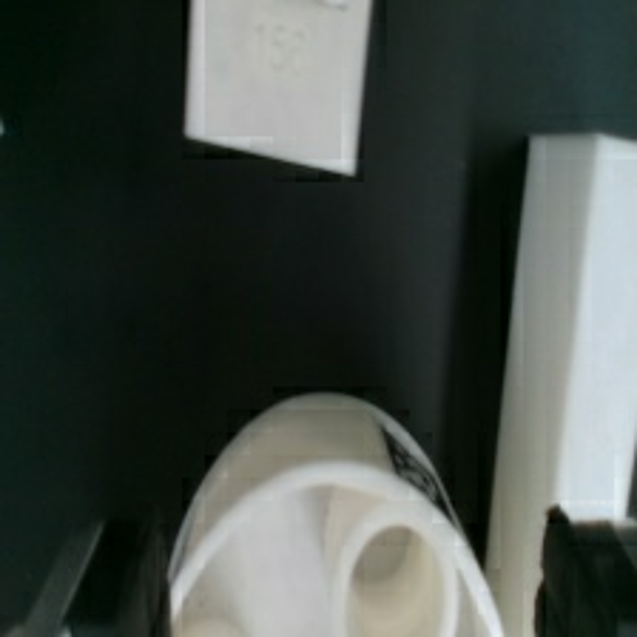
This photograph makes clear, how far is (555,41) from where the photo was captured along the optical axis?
0.432ft

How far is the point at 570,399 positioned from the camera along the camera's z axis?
0.370 ft

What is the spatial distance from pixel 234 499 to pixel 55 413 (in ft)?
0.19

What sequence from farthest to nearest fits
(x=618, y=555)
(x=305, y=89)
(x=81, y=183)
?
(x=81, y=183)
(x=305, y=89)
(x=618, y=555)

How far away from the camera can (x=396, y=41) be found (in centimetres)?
12.7

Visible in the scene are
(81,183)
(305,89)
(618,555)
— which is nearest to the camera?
(618,555)

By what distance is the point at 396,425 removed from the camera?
0.14m

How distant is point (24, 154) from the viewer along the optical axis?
0.12 m

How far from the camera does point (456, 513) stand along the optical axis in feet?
0.48

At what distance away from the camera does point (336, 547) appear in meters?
0.12

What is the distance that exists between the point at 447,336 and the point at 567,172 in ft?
0.14

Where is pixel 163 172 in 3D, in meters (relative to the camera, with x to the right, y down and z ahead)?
(-0.044, -0.022, 0.124)

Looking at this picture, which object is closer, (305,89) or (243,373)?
(305,89)

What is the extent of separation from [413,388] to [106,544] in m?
0.09

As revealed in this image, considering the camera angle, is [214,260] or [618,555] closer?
[618,555]

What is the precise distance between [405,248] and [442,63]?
31 millimetres

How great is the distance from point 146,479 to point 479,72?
11.8 centimetres

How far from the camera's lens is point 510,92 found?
13.2 centimetres

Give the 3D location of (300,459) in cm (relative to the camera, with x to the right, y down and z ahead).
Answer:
(-0.6, 2.0, 11.0)

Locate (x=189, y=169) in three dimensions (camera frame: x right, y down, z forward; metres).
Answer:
(-0.037, -0.023, 0.125)

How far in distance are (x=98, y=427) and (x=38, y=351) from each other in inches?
0.78

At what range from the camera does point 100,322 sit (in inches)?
5.00

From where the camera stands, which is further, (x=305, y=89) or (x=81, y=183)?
(x=81, y=183)
